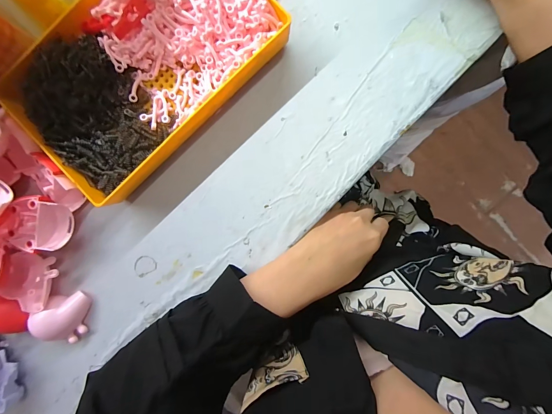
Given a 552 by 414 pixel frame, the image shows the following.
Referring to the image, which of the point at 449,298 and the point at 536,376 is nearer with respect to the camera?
the point at 536,376

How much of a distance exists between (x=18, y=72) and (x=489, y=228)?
1280 mm

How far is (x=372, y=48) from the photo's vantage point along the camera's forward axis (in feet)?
0.915

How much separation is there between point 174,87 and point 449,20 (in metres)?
0.278

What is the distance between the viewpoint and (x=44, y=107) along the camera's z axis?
0.849ft

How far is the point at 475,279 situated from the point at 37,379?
0.468 metres

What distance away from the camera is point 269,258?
0.965 ft

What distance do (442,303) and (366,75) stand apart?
0.735ft

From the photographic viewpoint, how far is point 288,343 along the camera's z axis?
304 millimetres

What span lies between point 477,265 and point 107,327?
38.2 cm

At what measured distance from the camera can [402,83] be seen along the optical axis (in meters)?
0.279

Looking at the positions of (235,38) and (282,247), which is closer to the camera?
(235,38)

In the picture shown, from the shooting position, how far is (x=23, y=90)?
0.841 feet

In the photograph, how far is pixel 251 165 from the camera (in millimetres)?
288

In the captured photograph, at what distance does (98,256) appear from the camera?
306 mm

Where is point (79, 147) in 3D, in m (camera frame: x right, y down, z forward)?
(-0.188, -0.057, 0.267)

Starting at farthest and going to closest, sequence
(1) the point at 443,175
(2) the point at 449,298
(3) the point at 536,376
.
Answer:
(1) the point at 443,175, (2) the point at 449,298, (3) the point at 536,376

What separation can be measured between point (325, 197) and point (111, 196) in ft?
0.676

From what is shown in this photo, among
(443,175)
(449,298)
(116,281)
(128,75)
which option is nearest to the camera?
(449,298)

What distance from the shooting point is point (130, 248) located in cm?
30.0

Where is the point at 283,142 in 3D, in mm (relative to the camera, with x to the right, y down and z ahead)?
(7, -66, 287)

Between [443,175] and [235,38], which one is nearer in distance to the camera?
[235,38]

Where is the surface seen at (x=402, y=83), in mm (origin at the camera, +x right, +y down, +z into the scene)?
(127, -123, 279)
